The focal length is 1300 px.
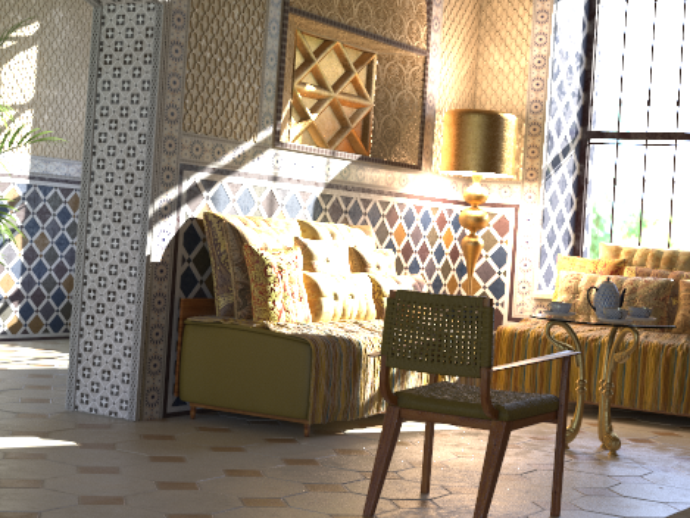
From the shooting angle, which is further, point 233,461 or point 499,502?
point 233,461

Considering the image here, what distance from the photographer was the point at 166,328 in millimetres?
10006

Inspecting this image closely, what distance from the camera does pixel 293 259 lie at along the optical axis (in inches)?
400

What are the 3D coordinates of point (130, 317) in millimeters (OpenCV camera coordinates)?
(-1586, 429, 9808)

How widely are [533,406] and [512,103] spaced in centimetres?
719

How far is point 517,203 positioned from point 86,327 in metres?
5.29

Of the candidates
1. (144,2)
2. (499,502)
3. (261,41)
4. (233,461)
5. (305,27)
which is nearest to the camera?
(499,502)

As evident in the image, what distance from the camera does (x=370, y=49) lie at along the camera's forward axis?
1254 cm

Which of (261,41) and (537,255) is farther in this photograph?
(537,255)

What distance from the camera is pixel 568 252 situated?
14141mm

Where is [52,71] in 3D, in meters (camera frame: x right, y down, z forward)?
(-3.46, -2.23, 15.72)

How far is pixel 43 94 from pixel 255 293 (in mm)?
6852

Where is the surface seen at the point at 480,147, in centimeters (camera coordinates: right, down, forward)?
(132, -108, 1262)

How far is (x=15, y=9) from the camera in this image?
1520 cm

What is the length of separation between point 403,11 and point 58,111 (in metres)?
5.22

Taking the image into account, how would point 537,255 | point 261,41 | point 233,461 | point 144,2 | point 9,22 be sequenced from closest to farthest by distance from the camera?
point 233,461, point 144,2, point 261,41, point 537,255, point 9,22

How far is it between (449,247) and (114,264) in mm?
4685

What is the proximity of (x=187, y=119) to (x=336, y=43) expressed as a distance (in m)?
2.51

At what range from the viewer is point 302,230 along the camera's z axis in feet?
36.7

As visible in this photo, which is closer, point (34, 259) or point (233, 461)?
point (233, 461)

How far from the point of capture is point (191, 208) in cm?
1017

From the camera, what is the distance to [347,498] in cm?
736

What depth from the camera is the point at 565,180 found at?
1395 cm
